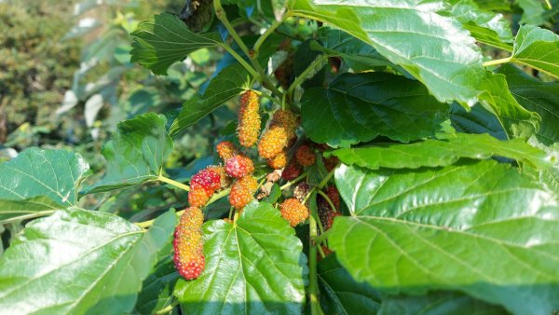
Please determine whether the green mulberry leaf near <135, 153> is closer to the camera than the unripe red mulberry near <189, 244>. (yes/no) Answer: No
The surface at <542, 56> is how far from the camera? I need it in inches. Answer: About 12.6 in
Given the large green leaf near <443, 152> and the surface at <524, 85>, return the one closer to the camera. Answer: The large green leaf near <443, 152>
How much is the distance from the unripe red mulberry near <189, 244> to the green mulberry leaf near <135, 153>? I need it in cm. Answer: About 8.8 cm
